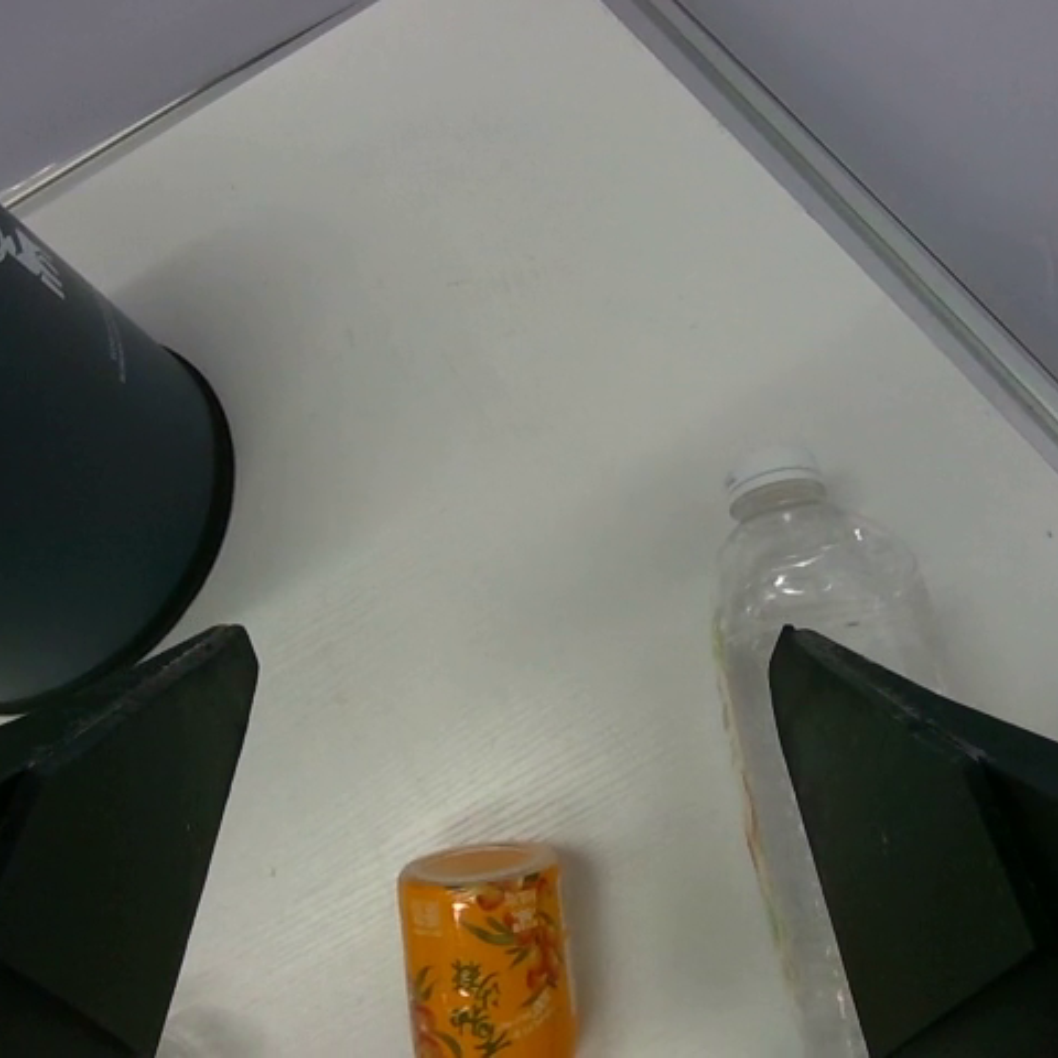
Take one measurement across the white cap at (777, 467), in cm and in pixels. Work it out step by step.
Real span ~ 3.6 cm
Edges: (725, 481), (813, 459)
Span in pixels = sqrt((813 - 725)**2 + (481 - 459)**2) = 91 px
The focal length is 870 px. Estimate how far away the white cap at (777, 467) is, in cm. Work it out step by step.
Depth = focal length * real span / span in pixels = 870 * 3.6 / 91 = 34.4 cm
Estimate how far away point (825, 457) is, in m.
0.407
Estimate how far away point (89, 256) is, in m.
0.560
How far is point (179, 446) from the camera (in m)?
0.436
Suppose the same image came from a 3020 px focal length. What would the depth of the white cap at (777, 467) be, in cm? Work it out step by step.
Depth = focal length * real span / span in pixels = 3020 * 3.6 / 91 = 119.5 cm
